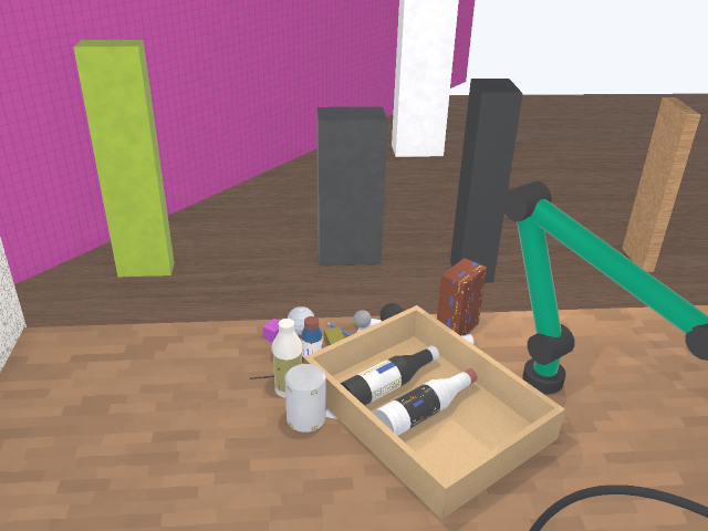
more distant: point (489, 464) or the box at (461, 295)	the box at (461, 295)
depth reading for the can at (305, 397)	1.23 m
the bottle at (285, 353) depth estimate	1.30 m
point (346, 324) depth (from camera)	1.57 m
3D dist the bottle at (285, 353) to the box at (461, 295)	0.40 m
